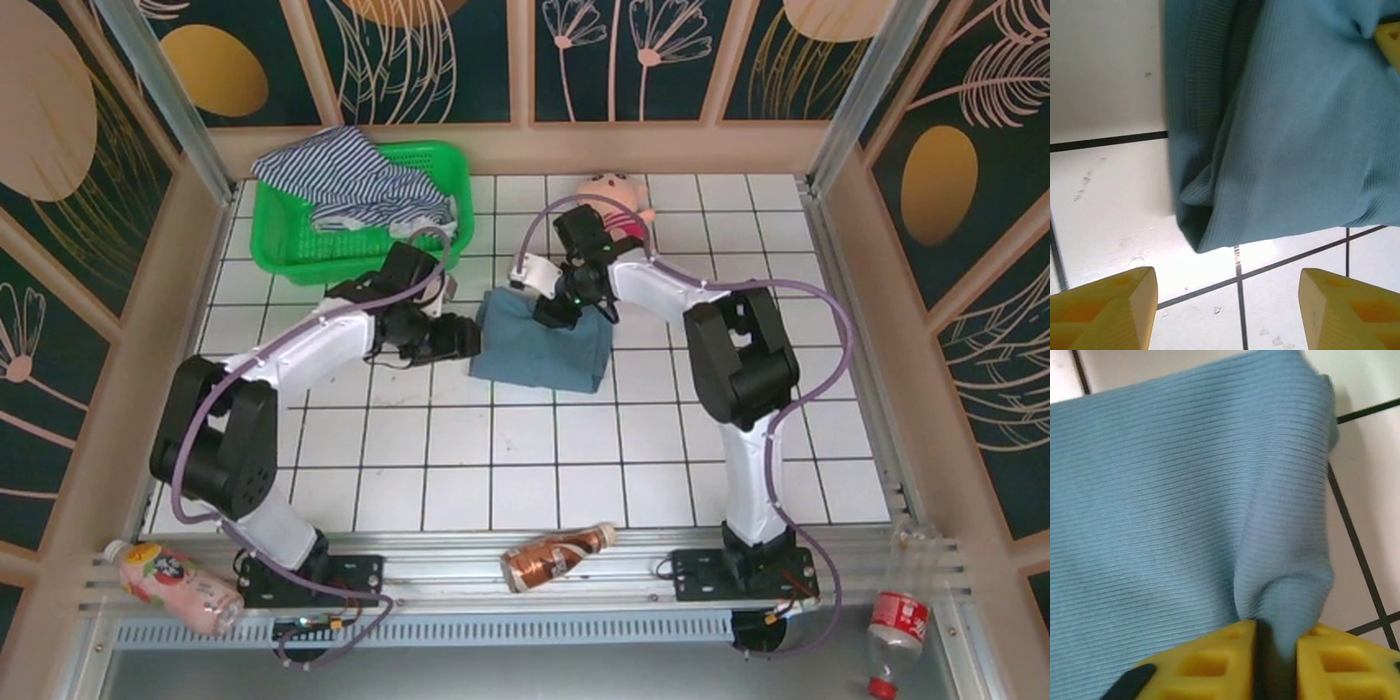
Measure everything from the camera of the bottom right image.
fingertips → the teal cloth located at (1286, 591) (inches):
0.9
